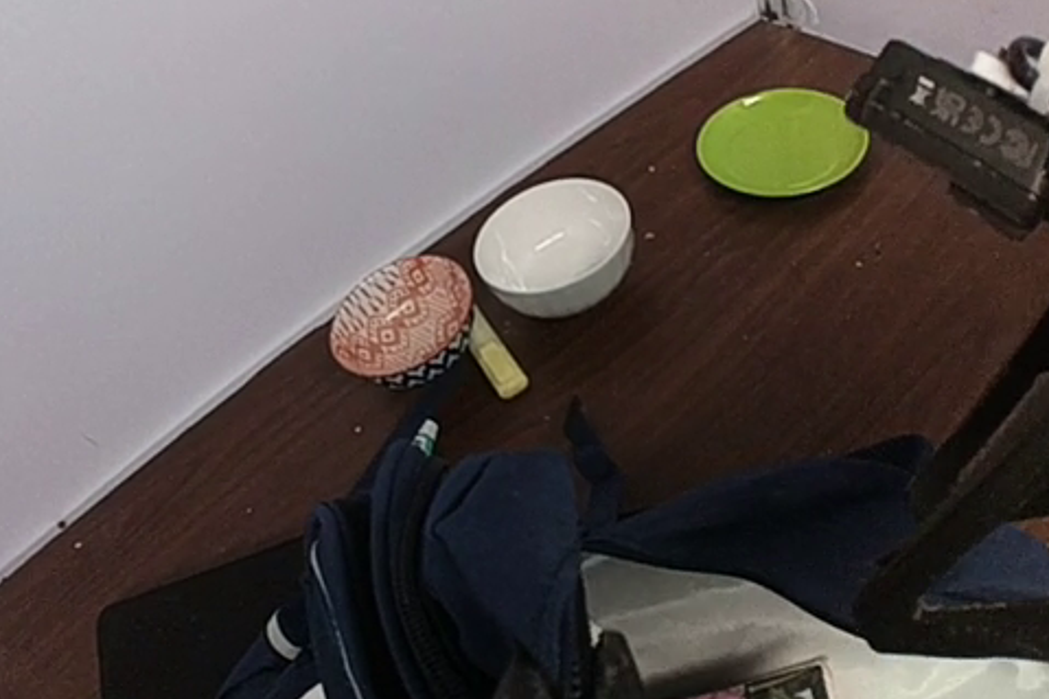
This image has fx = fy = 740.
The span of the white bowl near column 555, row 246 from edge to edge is 11.6 cm.
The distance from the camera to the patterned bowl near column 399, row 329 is 59.2 cm.
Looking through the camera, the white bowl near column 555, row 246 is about 56.2 cm away.
